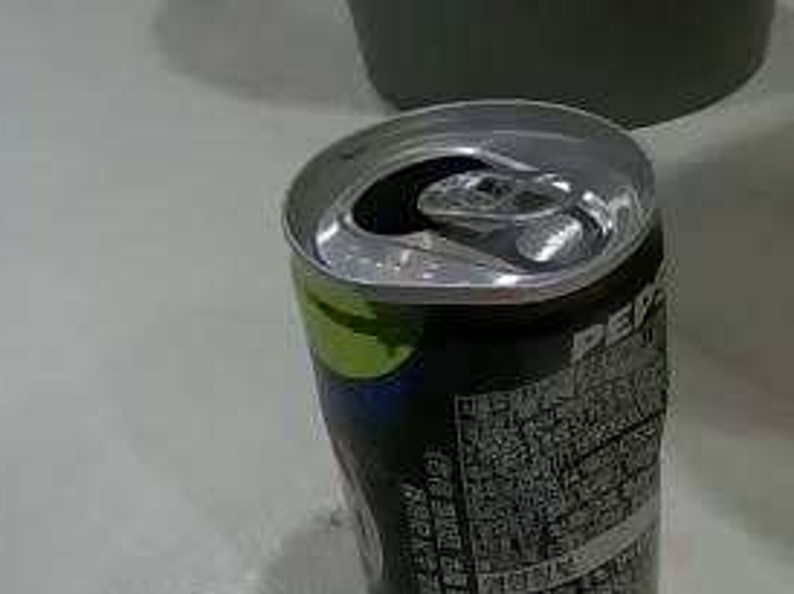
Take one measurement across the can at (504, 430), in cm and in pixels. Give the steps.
True size ≈ 4.9 cm
Edge pixels: (338, 462), (665, 400)
Apparent size = √((665 − 338)² + (462 − 400)²) = 333 px
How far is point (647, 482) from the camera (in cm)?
17.4
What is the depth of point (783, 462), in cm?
25.6
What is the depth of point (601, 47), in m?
0.363
